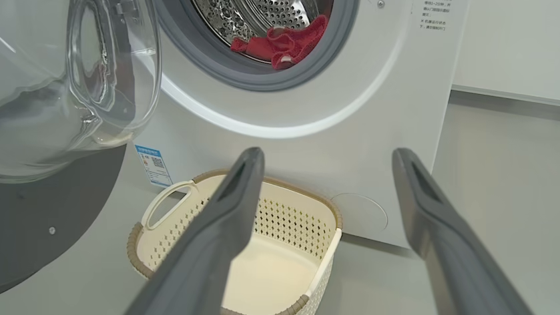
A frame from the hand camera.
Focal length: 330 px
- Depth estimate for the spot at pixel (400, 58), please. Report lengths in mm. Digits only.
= 368
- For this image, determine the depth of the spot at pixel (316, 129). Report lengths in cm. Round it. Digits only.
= 49
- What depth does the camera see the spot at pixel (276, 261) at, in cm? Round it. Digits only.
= 60
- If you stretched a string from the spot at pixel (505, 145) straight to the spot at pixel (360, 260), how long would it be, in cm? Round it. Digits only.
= 54
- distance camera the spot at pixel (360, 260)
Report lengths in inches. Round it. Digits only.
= 23
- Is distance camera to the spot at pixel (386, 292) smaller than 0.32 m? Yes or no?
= no
